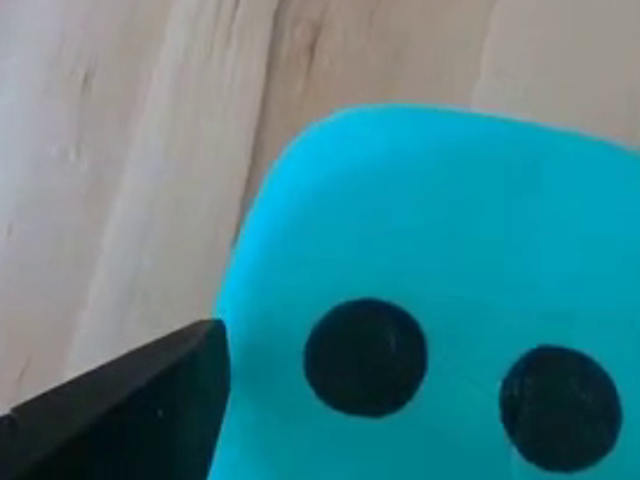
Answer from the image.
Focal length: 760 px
How far is pixel <370, 467> to pixel <290, 191>? Answer in centimeters. Roughly is fine.
=> 4 centimetres.
How far is pixel <161, 64> to pixel <175, 144>? Answer in centimeters. Roughly is fine.
=> 2 centimetres.
How far is pixel <445, 452> to pixel <22, 45>? Answer in centimeters. Roughly is fine.
=> 18 centimetres.
Compare the depth of pixel <22, 45> and pixel <370, 467>. Which is farther?
=> Pixel <22, 45>.
What's the z-distance of pixel <161, 64> from the camera? Answer in centimeters. Roughly is fine.
=> 21 centimetres.
Of pixel <175, 144> and pixel <351, 380>, which one is farther from the camera?
=> Pixel <175, 144>.
